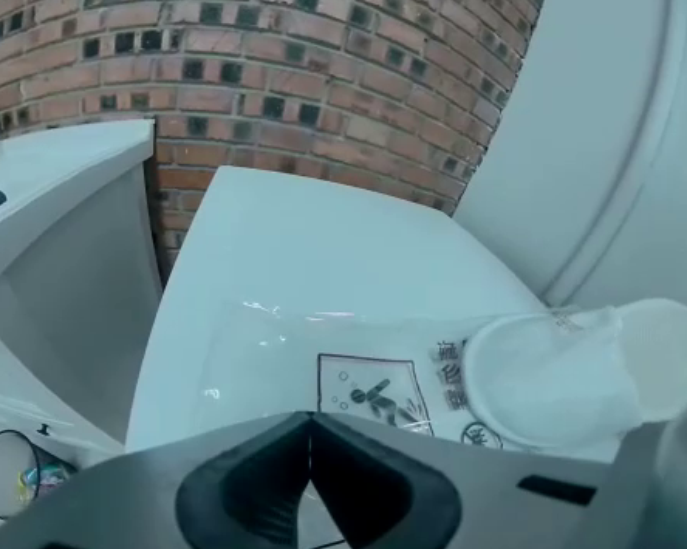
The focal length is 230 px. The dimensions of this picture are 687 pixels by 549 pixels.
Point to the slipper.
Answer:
(567, 376)

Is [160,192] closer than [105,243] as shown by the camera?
No

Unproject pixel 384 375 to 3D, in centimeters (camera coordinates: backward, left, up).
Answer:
(-15.5, -3.0, -7.0)

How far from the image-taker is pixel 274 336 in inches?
5.73

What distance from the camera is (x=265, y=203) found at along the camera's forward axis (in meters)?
0.319

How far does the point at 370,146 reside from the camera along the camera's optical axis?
1.802 feet

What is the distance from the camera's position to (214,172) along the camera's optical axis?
0.474m

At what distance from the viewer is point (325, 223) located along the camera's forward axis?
321 mm

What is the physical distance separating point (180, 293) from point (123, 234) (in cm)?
37.7

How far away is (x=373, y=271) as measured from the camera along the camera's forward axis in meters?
0.257

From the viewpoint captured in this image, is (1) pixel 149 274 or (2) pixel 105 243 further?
(1) pixel 149 274

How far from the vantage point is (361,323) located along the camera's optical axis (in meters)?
0.183

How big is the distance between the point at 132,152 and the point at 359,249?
1.445 feet

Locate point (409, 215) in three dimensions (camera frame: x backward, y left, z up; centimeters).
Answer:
(-49.7, -14.0, 12.6)

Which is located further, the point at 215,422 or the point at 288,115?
the point at 288,115

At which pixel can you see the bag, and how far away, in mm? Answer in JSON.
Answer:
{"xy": [276, 354], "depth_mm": 135}

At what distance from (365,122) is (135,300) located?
684 millimetres

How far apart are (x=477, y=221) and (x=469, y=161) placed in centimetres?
17.9

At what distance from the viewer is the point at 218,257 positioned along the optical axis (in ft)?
0.624
